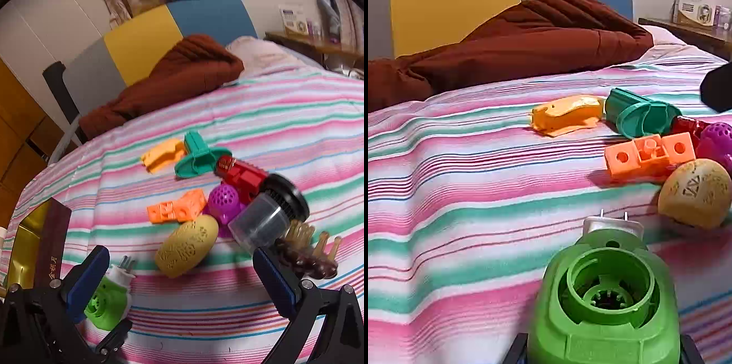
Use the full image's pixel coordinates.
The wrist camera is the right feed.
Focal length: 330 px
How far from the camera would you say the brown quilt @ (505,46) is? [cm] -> 44.1 cm
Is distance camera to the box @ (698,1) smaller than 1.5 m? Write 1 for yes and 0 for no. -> 1
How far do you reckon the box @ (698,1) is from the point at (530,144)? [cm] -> 119.7 cm
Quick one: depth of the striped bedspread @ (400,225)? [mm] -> 205 mm
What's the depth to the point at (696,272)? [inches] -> 5.9 in
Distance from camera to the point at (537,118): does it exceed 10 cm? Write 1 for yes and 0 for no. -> 1
